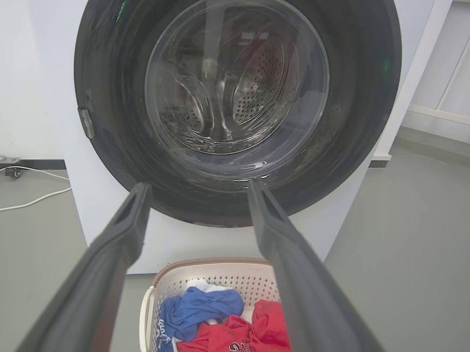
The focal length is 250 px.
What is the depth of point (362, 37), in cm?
34.3
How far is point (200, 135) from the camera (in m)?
0.489
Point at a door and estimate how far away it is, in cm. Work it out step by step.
Pixel: (362, 99)
Endpoints: (78, 113), (390, 113)
Size in the image = 390 - 78 = 312 px
Physical size ≈ 48.9 cm
Depth = focal length × physical size / size in the image = 250 × 48.9 / 312 = 39.2 cm
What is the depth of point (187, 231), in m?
0.564
